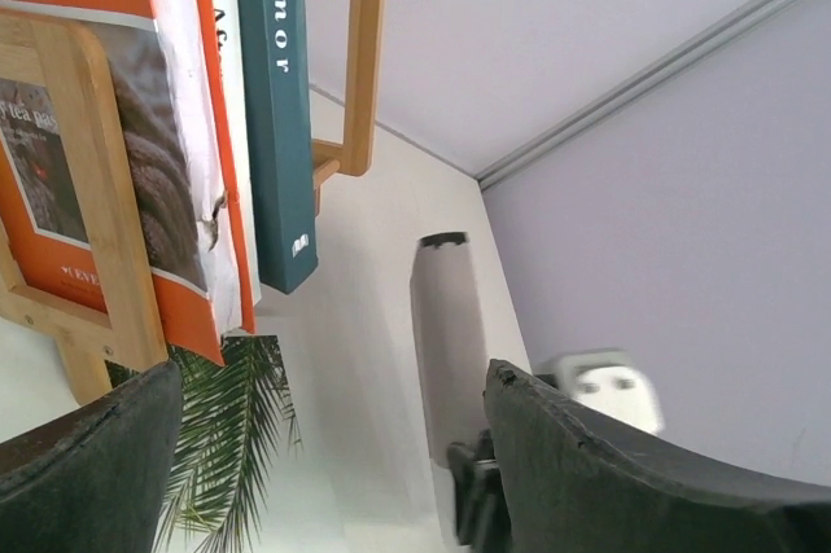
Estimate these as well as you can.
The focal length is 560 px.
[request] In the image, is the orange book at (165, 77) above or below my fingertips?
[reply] In the image, the orange book at (165, 77) is above the fingertips.
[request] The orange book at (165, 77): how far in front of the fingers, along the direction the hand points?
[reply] 14.1 centimeters more.
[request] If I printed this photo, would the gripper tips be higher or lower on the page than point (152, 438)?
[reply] The gripper tips are higher in the photo.
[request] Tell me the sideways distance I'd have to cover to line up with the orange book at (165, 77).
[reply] Maybe 7.1 centimeters to the left.
